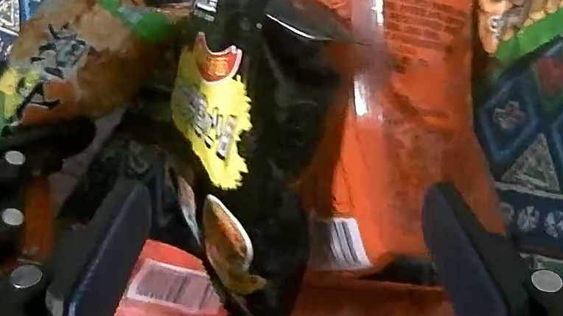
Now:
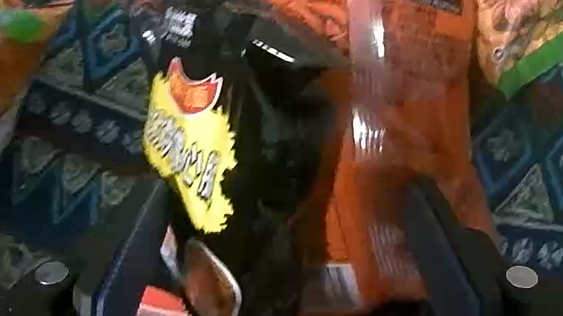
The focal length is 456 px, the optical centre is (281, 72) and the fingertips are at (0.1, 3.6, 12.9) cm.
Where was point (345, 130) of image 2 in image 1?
[349, 94]
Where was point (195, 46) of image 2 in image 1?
[218, 20]
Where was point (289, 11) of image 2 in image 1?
out of view
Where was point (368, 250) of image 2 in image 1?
[372, 210]
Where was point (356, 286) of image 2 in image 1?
[361, 244]
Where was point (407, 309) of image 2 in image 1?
[411, 271]
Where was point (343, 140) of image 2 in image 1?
[348, 103]
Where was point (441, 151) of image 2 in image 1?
[442, 115]
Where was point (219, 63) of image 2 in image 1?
[238, 36]
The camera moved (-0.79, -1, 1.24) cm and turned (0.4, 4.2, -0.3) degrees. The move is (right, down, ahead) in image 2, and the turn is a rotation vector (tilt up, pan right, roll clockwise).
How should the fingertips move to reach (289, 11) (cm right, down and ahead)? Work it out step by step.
Same point in image 1: out of view, so can't triangulate
Depth ~ 12.6 cm
Right of the camera = (x - centre x) * depth / focal length = (289 - 281) * 12.6 / 456 = 0.2 cm
Down from the camera = (y - centre y) * depth / focal length = (11 - 72) * 12.6 / 456 = -1.7 cm
From the fingertips = (right, down, depth) - fingertips = (0.2, -1.7, 12.6) - (0.1, 3.6, 12.9) = (0.1, -5.3, -0.3) cm
Is that point where the fingertips would close? no
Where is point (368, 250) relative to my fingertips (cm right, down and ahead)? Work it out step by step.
Same point in image 1: (372, 210)
Lens distortion: too large to triangulate
Depth ~ 11.7 cm
Right of the camera ~ 2.4 cm
Down from the camera ~ 4.9 cm
From the fingertips = (right, down, depth) - fingertips = (2.4, 4.9, 11.7) - (0.1, 3.6, 12.9) = (2.3, 1.3, -1.2) cm
Is that point where the fingertips would close? maybe
